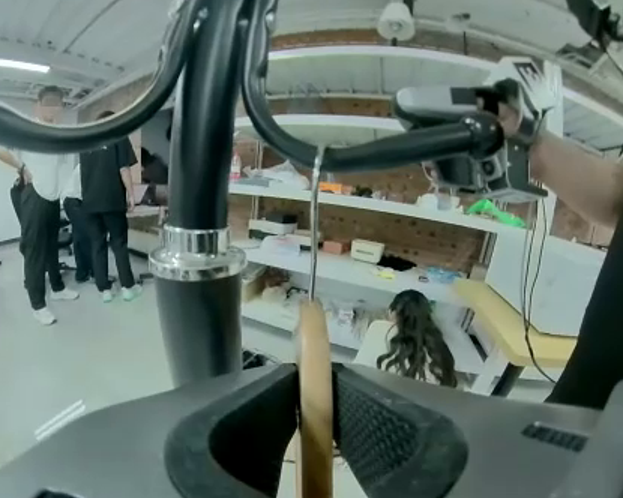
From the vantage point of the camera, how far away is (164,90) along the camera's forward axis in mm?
76

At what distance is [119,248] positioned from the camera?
1549mm

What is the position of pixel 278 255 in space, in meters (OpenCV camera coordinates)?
(-0.212, 0.043, 1.437)

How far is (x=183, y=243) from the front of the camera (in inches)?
3.78

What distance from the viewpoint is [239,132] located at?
149.1 centimetres

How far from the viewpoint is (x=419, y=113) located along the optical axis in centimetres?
19.5

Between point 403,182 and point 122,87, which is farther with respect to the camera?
point 122,87

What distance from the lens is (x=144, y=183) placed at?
6.748ft

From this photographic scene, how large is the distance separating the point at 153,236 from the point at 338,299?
2398 mm

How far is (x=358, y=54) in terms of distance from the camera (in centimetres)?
103.9

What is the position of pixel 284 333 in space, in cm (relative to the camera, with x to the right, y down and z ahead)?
(-20.1, 63.8, 162.2)

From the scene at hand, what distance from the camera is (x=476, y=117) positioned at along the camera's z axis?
178 mm

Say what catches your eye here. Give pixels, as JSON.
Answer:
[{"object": "hanger", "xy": [314, 446]}]

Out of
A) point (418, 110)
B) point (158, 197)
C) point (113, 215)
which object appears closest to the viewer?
point (418, 110)

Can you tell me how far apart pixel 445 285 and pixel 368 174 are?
1.016m

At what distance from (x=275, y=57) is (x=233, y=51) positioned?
5.046ft

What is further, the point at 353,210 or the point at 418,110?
the point at 353,210

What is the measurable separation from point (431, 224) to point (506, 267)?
0.960 meters
